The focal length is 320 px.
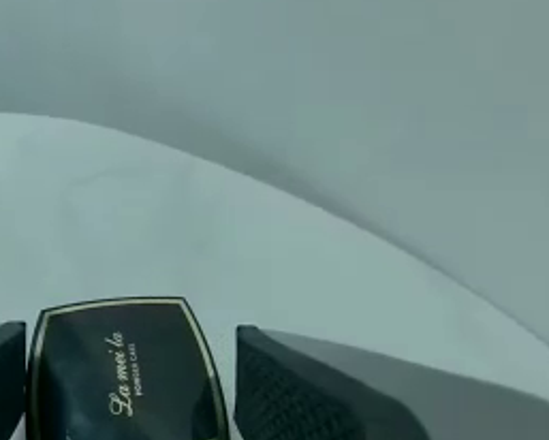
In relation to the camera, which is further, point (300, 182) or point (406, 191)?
point (300, 182)

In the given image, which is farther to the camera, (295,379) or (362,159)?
(362,159)

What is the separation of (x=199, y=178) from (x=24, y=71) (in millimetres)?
716

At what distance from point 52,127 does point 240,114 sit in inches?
7.99

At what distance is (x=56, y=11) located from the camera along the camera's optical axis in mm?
393

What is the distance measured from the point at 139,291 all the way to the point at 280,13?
8.27 inches

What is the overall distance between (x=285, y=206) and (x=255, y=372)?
0.166 meters

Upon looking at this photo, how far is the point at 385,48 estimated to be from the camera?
0.634 ft

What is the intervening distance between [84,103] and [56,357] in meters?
0.485

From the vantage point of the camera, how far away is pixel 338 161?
0.241 m

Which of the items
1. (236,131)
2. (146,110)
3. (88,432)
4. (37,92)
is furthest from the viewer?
(37,92)

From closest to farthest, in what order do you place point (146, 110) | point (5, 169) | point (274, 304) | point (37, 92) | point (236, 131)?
1. point (274, 304)
2. point (5, 169)
3. point (236, 131)
4. point (146, 110)
5. point (37, 92)

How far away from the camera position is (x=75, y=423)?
7.4 cm

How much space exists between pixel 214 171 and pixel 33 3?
599mm

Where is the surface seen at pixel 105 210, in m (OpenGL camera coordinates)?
(-0.108, 0.004, -0.193)

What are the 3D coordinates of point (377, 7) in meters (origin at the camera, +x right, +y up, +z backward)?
(0.072, 0.121, -0.185)

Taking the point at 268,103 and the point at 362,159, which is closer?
the point at 362,159

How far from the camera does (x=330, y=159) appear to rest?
24.3 cm

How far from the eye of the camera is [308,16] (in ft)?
0.683

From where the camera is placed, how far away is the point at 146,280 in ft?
0.524

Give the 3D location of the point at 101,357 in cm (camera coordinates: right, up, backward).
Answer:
(-4.9, -4.5, -8.7)

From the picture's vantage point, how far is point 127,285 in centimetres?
15.4

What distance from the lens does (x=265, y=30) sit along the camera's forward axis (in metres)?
0.230
